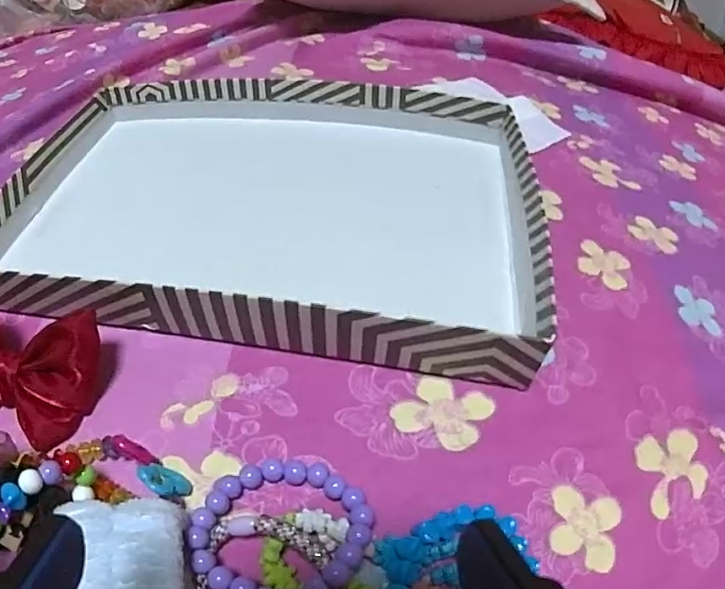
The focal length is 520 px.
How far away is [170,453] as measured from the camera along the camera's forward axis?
7.92 inches

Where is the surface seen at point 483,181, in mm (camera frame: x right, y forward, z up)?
(85, 348, 79)

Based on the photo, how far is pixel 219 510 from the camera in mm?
180

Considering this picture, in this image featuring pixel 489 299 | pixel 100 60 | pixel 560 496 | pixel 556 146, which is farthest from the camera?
pixel 100 60

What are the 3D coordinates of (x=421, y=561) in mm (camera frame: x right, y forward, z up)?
(25, 169, -95)

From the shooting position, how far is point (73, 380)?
206mm

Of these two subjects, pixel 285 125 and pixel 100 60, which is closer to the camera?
pixel 285 125

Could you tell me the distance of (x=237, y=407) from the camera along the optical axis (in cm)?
21.9

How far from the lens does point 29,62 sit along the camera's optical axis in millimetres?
580

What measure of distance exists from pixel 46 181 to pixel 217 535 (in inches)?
11.62

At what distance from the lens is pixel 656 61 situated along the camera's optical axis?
1.953 feet

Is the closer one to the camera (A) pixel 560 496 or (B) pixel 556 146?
(A) pixel 560 496

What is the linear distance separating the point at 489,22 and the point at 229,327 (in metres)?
0.569

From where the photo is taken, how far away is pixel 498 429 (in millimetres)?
220

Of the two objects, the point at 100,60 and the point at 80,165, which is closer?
the point at 80,165

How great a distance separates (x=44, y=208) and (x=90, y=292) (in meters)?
0.149

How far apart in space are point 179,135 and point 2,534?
322 millimetres

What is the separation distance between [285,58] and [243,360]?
383 millimetres

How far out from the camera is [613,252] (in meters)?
0.314

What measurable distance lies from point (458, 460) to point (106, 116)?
38.9cm

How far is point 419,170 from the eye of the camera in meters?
0.352

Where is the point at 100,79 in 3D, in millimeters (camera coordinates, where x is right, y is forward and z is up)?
(-256, 456, 236)

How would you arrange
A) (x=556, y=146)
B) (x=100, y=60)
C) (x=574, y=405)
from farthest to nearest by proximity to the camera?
(x=100, y=60) → (x=556, y=146) → (x=574, y=405)
